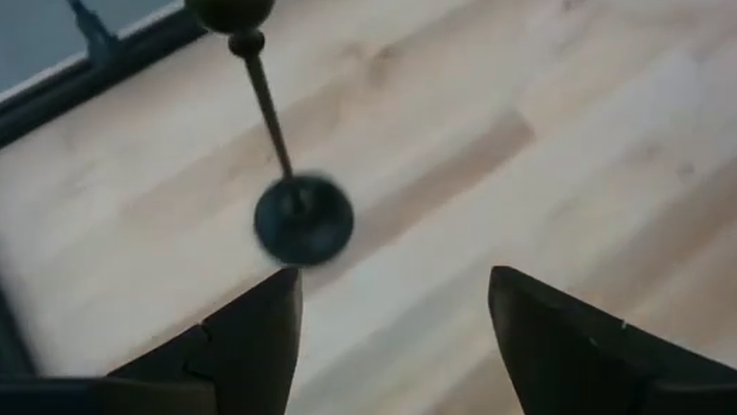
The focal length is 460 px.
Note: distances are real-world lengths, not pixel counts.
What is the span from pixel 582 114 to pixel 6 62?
0.443 metres

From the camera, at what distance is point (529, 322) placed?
8.7cm

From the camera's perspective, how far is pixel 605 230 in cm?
33.2

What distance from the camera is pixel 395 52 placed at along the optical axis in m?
0.370

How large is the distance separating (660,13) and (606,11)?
47 mm

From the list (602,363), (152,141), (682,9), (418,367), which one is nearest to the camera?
(602,363)

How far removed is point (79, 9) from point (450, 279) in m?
0.341

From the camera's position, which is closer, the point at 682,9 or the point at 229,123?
the point at 229,123

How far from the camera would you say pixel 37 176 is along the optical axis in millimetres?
323

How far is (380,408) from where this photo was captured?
28.8 centimetres

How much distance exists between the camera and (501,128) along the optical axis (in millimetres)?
353

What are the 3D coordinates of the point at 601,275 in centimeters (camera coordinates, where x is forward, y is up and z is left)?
(32.2, -4.8, -16.4)

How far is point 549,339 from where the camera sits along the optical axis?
80mm

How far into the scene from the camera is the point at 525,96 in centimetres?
36.3

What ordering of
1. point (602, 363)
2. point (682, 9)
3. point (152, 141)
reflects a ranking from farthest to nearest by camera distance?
point (682, 9), point (152, 141), point (602, 363)

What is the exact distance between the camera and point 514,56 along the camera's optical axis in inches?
14.73

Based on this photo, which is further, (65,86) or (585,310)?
(65,86)

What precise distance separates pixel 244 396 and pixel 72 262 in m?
0.303

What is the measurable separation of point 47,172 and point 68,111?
0.165ft

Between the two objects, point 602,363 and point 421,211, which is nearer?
point 602,363

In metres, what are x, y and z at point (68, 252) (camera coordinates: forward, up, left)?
(0.307, -0.031, 0.208)

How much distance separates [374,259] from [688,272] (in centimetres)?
22.3

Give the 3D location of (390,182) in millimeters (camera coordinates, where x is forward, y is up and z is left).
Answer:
(335, 18, -16)
